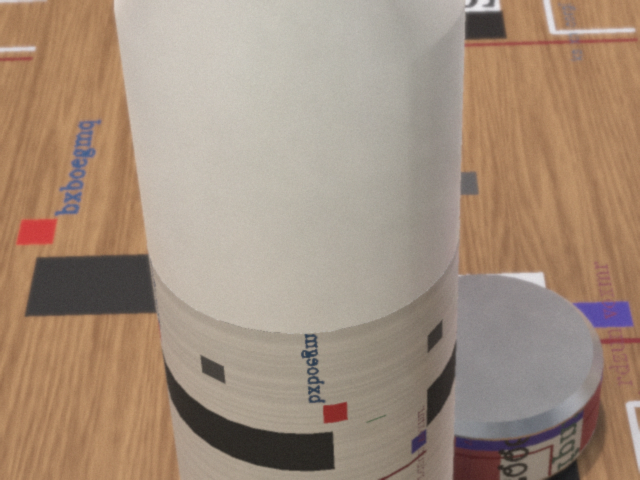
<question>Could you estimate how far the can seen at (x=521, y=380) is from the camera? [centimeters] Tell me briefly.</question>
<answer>The camera is 56.1cm from the can seen at (x=521, y=380).</answer>
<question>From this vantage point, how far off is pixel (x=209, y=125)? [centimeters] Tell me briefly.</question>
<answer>Its depth is about 37.3cm.</answer>
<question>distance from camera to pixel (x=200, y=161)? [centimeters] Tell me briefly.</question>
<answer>I'd say 38.2cm.</answer>
